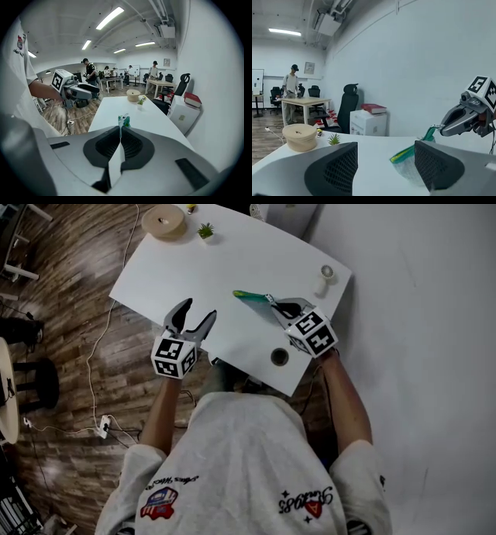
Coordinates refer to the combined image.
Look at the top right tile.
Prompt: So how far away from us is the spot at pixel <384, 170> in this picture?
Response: 12.2 in

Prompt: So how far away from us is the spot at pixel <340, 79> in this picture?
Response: 84.5 in

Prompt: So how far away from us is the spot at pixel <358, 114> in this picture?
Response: 34.3 in

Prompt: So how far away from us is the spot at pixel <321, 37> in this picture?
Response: 125.3 in

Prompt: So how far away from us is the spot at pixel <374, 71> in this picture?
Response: 44.8 in

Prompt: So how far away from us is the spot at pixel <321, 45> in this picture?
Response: 150.4 in

